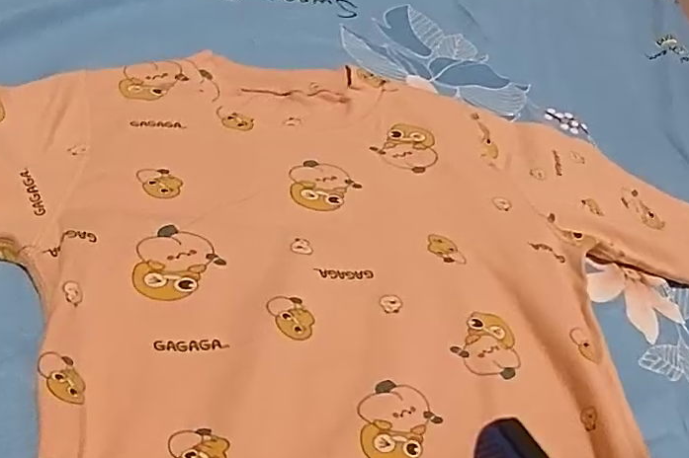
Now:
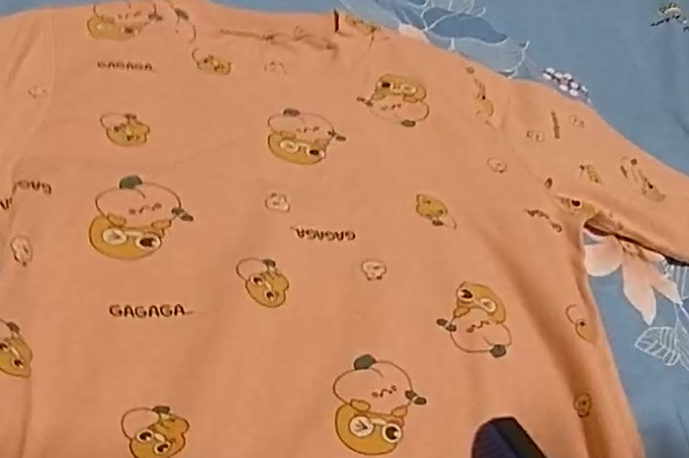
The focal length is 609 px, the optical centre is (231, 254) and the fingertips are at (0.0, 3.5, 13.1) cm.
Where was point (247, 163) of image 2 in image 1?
[272, 211]
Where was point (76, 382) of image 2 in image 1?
[126, 408]
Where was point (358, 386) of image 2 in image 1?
[380, 408]
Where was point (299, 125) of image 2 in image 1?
[317, 175]
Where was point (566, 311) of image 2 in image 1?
[571, 334]
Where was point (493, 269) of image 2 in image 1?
[502, 300]
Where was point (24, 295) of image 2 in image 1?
[75, 332]
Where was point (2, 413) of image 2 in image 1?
[60, 435]
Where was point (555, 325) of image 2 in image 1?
[560, 347]
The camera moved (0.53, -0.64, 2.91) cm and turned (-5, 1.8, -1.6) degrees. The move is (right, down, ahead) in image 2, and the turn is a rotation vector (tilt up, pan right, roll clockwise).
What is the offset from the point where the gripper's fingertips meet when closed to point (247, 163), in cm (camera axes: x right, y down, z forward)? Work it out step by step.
Same point in image 1: (272, 211)
Lens distortion: small
Corrected for the turn = (272, 211) rotated by (5, -1.8, 1.6) degrees = (255, 158)
Disparity in x = 255 - 247 = 8 px, too small to triangulate
Depth by eye ≈ 31.5 cm
Right of the camera = (x - centre x) * depth / focal length = (247 - 231) * 31.5 / 609 = 0.8 cm
Down from the camera = (y - centre y) * depth / focal length = (163 - 254) * 31.5 / 609 = -4.7 cm
From the fingertips = (right, down, depth) - fingertips = (0.8, -4.7, 31.5) - (0.0, 3.5, 13.1) = (0.8, -8.2, 18.4) cm
Between the fingers? no
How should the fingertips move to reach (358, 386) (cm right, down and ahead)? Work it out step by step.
Same point in image 1: (380, 408)
Lens distortion: too large to triangulate
Depth by eye ≈ 25.1 cm
Right of the camera ≈ 5.4 cm
Down from the camera ≈ 5.6 cm
From the fingertips = (right, down, depth) - fingertips = (5.4, 5.6, 25.1) - (0.0, 3.5, 13.1) = (5.4, 2.1, 12.0) cm
Between the fingers? no
